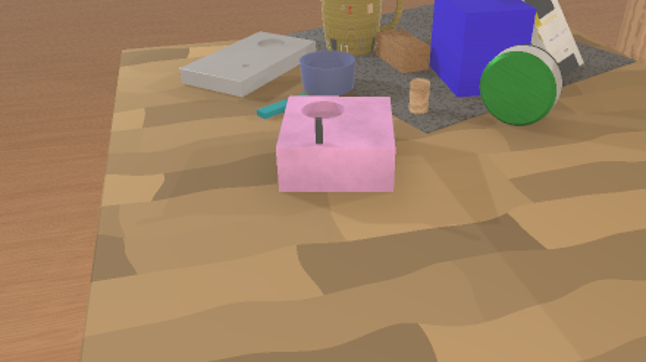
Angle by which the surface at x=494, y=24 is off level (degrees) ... 90
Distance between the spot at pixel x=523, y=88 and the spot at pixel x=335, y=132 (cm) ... 22.6
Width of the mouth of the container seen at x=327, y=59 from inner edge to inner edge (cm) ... 6.5
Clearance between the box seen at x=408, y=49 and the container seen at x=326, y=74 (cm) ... 7.4
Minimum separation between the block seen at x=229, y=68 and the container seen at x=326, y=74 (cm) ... 4.3
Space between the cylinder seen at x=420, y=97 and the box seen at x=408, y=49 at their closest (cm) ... 10.8
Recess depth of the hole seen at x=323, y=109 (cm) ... 1.2
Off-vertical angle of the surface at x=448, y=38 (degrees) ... 0
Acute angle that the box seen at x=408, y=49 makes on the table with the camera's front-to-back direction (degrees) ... 20
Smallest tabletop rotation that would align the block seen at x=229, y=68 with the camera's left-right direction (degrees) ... 59
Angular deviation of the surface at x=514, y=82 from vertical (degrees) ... 0
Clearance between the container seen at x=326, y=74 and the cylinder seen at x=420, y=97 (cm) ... 8.7
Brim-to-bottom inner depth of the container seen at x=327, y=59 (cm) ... 3.4
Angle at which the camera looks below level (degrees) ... 31
